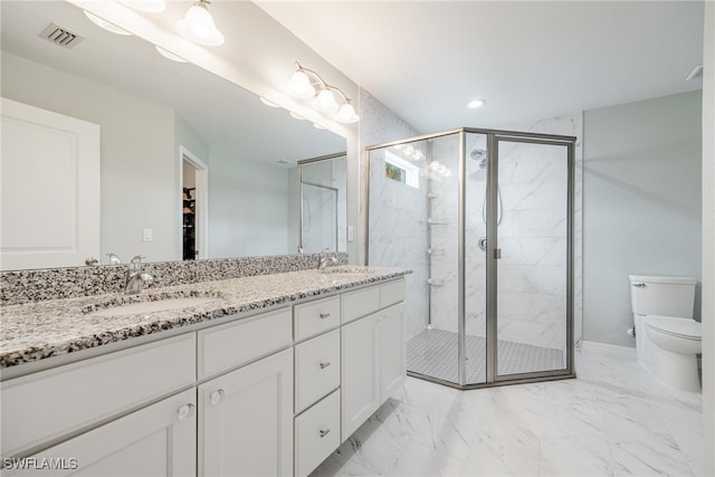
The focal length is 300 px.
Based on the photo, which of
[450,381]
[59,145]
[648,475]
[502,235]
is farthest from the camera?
[502,235]

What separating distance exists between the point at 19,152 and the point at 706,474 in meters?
2.66

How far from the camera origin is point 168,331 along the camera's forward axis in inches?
30.1

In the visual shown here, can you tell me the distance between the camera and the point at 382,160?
267 cm

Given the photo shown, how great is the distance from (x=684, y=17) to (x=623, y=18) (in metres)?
0.32

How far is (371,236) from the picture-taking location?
2584mm

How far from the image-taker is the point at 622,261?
8.96ft

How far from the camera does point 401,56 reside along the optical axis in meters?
2.08

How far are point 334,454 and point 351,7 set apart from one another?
2.33 metres

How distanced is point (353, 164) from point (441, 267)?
1372mm

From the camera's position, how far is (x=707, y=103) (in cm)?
118

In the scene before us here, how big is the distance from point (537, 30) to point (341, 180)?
1.54 metres

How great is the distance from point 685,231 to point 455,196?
1876 mm

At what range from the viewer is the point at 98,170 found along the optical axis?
106 cm

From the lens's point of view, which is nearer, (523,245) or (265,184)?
(265,184)

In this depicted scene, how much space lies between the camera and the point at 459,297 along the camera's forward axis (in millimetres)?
2291

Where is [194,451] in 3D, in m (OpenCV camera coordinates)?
(-0.44, 0.58, 0.82)

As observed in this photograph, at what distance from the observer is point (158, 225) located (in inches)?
48.8

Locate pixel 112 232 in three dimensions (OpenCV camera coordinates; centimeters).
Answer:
(-89, -2, 110)

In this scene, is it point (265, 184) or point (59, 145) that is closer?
point (59, 145)

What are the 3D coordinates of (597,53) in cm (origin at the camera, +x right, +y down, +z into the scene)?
(159, -123, 201)

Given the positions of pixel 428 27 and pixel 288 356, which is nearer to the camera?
pixel 288 356

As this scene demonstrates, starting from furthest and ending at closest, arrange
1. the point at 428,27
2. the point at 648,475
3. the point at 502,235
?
the point at 502,235 > the point at 428,27 > the point at 648,475
